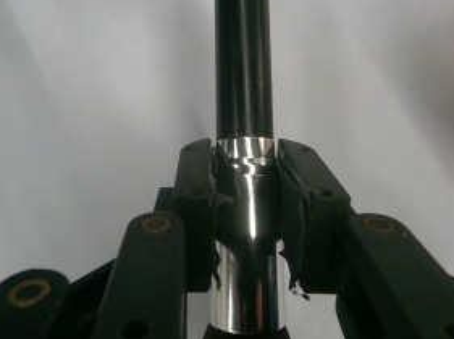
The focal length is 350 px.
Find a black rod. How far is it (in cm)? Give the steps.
Location: (243, 34)
Edge pixels: (217, 50), (269, 49)
Span in pixels = √((269 - 217)² + (50 - 49)²) = 52 px
Physical span ≈ 1.4 cm
Depth = focal length · physical span / span in pixels = 350 · 1.4 / 52 = 9.4 cm
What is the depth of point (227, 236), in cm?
9.1
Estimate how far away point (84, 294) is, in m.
0.066
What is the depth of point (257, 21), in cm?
9.6
